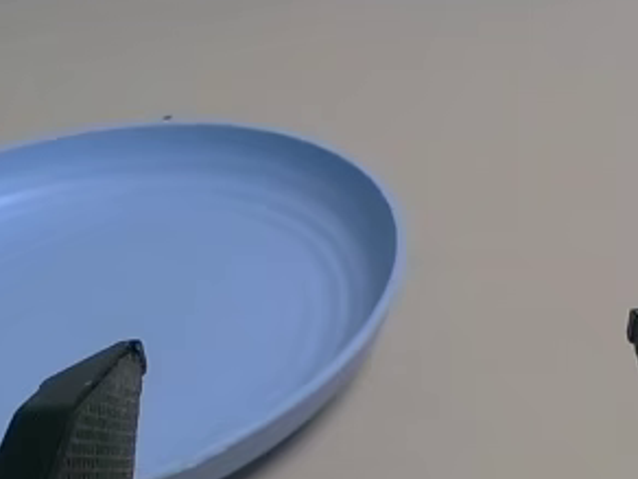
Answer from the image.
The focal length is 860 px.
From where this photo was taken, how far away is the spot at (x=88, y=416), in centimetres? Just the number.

10.3

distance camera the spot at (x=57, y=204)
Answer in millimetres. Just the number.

328

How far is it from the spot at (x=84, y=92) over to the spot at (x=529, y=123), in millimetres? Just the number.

235

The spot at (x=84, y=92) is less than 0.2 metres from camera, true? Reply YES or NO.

NO.

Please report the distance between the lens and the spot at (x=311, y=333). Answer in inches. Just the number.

10.2

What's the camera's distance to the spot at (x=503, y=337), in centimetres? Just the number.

25.9

